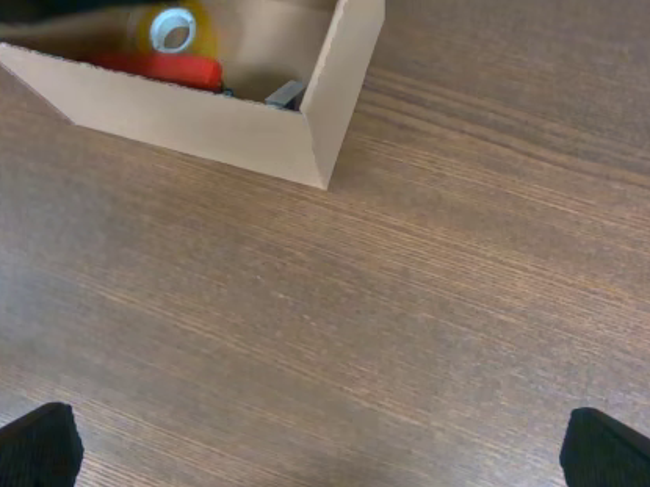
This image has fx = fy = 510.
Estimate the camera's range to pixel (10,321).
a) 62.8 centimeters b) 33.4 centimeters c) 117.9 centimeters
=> b
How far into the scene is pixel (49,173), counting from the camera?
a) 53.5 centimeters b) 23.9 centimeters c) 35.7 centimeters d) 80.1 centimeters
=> c
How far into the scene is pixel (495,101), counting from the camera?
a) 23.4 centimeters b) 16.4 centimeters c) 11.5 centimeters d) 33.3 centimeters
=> d
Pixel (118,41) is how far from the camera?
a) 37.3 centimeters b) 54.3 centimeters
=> a
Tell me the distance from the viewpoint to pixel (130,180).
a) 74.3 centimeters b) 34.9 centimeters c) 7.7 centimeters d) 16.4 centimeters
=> b
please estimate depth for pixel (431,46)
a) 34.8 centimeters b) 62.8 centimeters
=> a
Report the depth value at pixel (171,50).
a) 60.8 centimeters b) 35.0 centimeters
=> b
